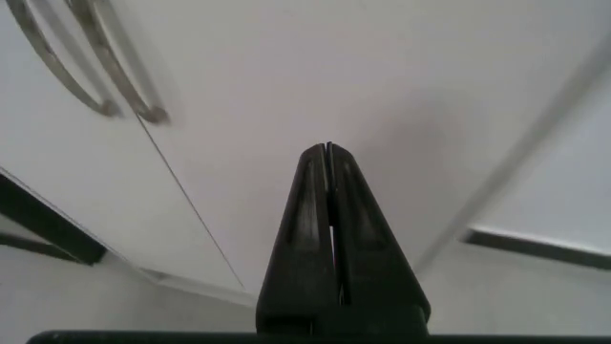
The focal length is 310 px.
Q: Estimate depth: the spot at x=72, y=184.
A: Approximately 44.0 centimetres.
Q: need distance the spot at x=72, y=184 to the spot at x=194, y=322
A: Approximately 43.7 centimetres.
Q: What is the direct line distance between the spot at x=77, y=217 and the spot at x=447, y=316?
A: Approximately 73.0 centimetres.
